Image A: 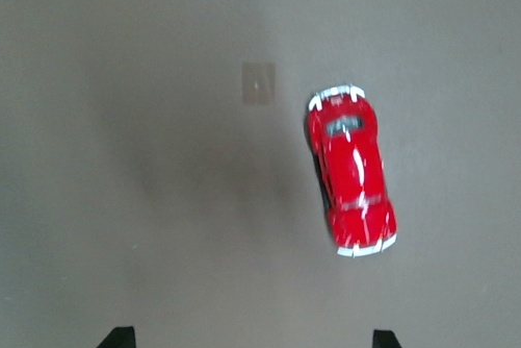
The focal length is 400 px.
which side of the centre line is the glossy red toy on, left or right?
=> right
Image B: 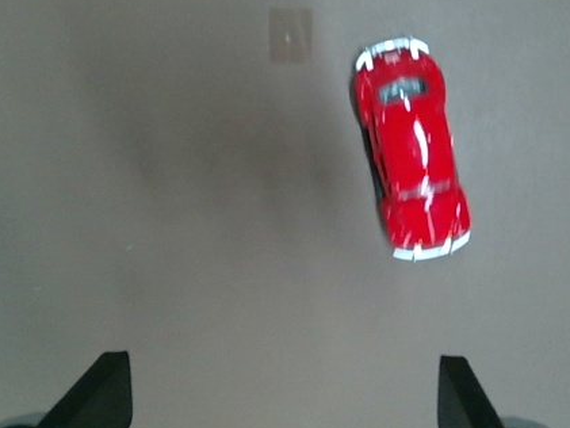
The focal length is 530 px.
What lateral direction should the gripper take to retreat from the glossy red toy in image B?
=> left
